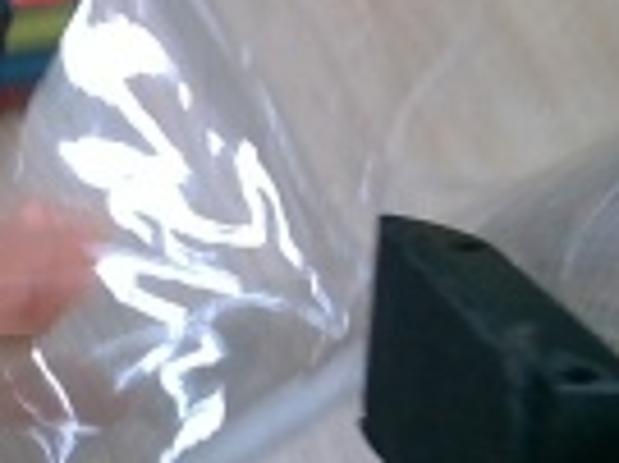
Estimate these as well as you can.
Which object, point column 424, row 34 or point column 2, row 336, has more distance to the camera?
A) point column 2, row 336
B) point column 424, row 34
B
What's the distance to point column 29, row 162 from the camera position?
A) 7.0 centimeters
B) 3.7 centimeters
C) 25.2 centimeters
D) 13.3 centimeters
C
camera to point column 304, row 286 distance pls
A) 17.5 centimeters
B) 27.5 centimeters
B
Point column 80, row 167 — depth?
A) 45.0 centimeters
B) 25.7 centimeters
B
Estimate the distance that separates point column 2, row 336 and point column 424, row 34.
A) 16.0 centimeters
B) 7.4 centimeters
A
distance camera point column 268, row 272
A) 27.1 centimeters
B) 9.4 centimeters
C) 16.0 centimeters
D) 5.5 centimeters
A
